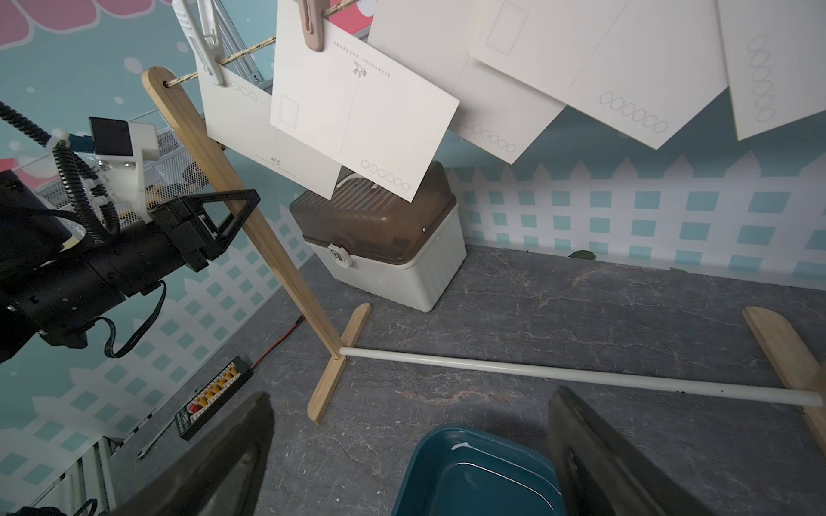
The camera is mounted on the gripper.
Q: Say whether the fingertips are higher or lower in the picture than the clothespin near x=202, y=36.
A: lower
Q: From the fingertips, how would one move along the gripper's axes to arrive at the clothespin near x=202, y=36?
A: left by 166 mm, then up by 128 mm, then forward by 213 mm
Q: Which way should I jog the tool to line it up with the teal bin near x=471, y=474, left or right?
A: right
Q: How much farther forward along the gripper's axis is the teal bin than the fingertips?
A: 139 mm
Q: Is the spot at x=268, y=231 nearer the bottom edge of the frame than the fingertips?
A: no
